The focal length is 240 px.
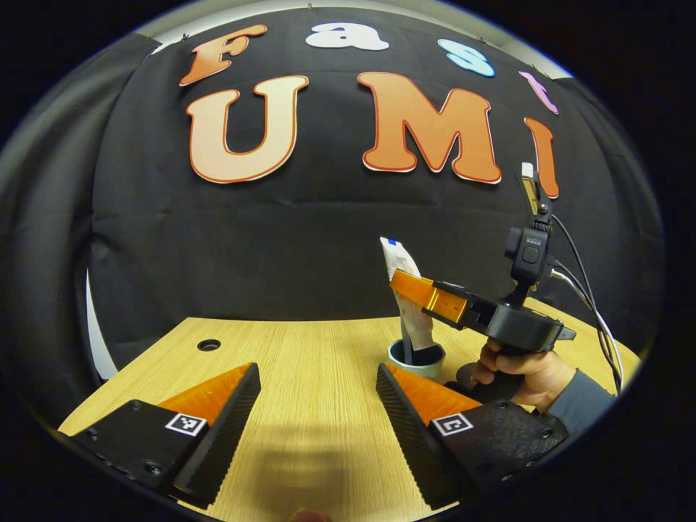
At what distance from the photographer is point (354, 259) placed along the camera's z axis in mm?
545

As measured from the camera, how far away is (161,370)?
30.2cm

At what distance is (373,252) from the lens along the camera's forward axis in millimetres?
543

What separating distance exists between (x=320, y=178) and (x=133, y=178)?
22.16 inches

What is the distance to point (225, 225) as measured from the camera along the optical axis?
498 mm

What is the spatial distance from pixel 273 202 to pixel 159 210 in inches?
13.50

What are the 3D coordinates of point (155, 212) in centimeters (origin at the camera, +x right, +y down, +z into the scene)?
(-52.2, -15.8, 46.2)

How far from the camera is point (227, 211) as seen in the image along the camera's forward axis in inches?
19.22

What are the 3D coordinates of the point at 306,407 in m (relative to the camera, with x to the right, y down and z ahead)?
(-0.055, 0.255, 0.284)

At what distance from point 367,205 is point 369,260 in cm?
14.6

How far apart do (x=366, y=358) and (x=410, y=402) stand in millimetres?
364

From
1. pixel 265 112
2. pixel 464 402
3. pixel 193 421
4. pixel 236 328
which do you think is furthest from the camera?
pixel 236 328

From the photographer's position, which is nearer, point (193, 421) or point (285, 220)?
point (193, 421)

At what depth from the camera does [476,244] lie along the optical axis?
55.6 cm

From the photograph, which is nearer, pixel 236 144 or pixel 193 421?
pixel 193 421

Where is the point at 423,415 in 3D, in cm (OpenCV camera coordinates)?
(3.9, 8.1, 8.2)

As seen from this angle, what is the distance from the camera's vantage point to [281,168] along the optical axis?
0.468m

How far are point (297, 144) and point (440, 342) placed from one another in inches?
23.75

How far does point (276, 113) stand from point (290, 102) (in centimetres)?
4.6

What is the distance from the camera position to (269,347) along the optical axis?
45.3 centimetres

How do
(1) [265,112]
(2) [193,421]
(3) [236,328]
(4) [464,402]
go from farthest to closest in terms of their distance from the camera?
(3) [236,328] → (1) [265,112] → (4) [464,402] → (2) [193,421]

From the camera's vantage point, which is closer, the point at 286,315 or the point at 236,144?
the point at 236,144

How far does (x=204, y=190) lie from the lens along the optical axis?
46.6cm
